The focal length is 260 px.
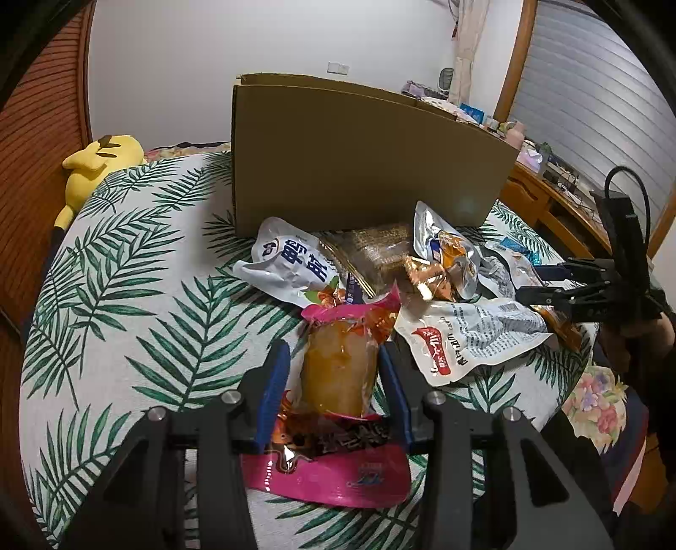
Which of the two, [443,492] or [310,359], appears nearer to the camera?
[443,492]

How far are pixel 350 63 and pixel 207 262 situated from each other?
6.993 feet

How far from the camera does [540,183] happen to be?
0.978 meters

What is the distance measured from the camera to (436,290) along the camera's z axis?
179 millimetres

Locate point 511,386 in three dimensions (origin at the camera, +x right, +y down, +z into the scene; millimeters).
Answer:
(131, 78, 149)

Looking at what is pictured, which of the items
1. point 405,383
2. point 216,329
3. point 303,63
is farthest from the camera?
point 303,63

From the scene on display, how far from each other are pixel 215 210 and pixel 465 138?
9.67 inches

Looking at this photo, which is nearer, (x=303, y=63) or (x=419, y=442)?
(x=419, y=442)

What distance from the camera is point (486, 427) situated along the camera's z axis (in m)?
0.062

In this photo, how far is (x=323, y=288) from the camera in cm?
17.0

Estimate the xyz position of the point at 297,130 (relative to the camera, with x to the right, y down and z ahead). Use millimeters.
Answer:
(-25, -100, 151)

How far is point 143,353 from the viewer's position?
0.121 m

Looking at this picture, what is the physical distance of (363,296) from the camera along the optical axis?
0.171m

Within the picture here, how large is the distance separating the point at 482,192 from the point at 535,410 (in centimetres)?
23.5

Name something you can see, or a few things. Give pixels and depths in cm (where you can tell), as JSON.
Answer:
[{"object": "tall cardboard box", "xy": [359, 157], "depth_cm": 18.1}, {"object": "wooden desk", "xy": [545, 195], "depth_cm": 96.4}, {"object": "yellow plush toy", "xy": [97, 165]}, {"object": "pink-edged clear snack pack", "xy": [338, 377]}]

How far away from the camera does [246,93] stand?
12.0 cm

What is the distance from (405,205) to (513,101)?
2.077 meters

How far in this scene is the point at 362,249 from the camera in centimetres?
19.3
